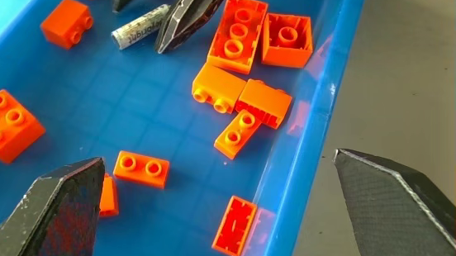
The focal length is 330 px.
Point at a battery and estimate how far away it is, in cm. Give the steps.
Location: (140, 26)
Endpoints: (116, 41), (166, 14)
Apparent size = sqrt((166 - 116)^2 + (41 - 14)^2) = 57 px
Physical size ≈ 4.2 cm
Distance = focal length * physical size / apparent size = 330 * 4.2 / 57 = 24.3 cm
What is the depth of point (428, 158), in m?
0.213
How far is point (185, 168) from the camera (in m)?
0.198
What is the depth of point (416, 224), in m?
0.064
